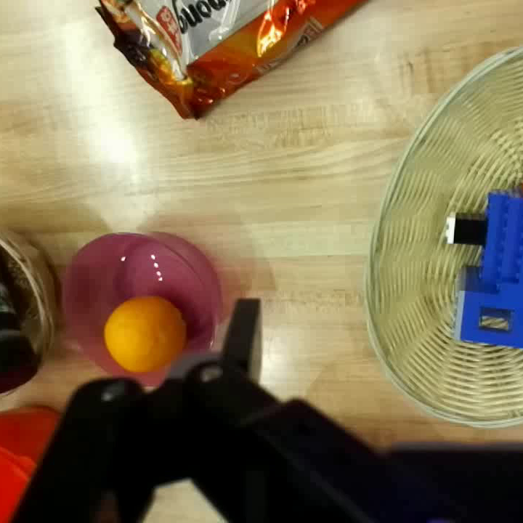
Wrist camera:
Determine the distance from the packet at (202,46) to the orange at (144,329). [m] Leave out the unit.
0.186
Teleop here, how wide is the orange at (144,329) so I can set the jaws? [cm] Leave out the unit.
5.3
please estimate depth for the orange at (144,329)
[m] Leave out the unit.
0.362
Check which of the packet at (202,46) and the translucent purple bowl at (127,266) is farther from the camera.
translucent purple bowl
